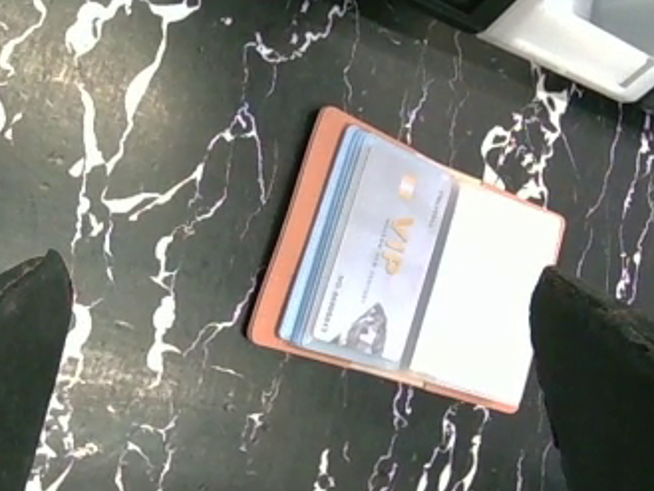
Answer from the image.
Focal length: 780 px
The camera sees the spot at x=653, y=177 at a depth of 48.7 cm.
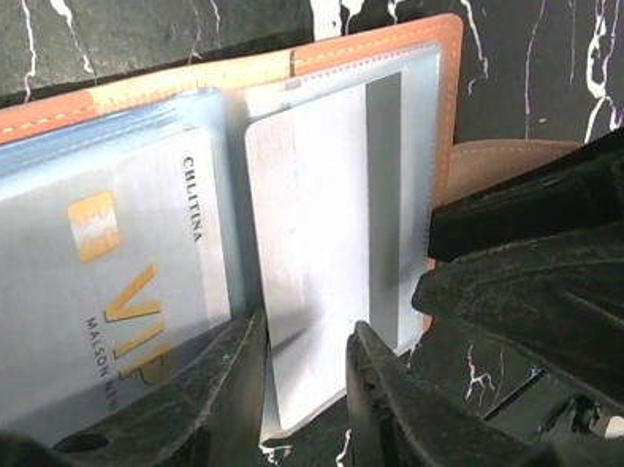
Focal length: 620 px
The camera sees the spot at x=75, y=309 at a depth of 11.1 cm.
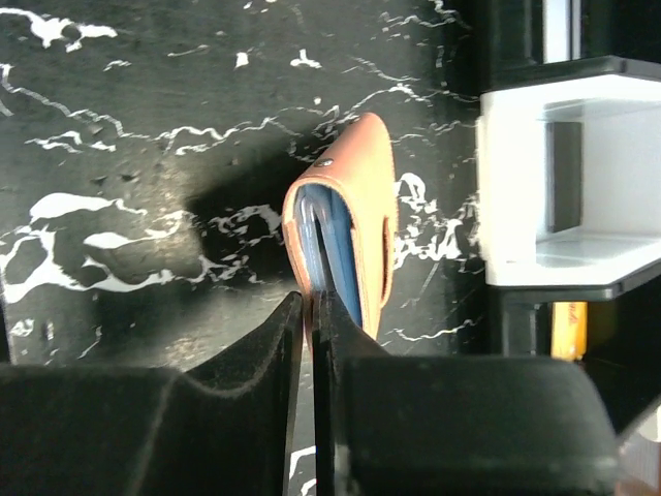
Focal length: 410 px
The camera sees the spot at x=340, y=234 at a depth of 15.1 cm.
